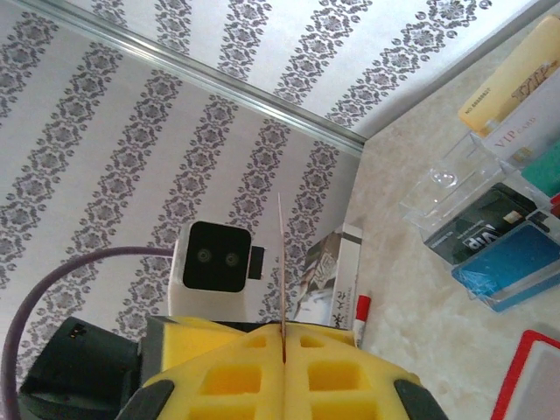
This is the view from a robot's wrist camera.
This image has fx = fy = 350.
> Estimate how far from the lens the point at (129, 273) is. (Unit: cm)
The z-distance from the camera to the point at (129, 273) is 68.2 centimetres.
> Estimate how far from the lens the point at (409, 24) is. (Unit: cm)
The z-distance from the camera to the point at (409, 24) is 51.5 centimetres.
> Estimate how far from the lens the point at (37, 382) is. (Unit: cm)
The z-distance from the camera to the point at (37, 382) is 20.5 centimetres.
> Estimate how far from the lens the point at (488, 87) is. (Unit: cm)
The z-distance from the camera to the point at (488, 87) is 27.2 centimetres.
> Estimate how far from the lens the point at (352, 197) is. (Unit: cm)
The z-distance from the camera to the point at (352, 197) is 75.9 centimetres.
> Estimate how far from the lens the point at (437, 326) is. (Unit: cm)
The z-distance from the camera to the point at (437, 326) is 38.4 centimetres.
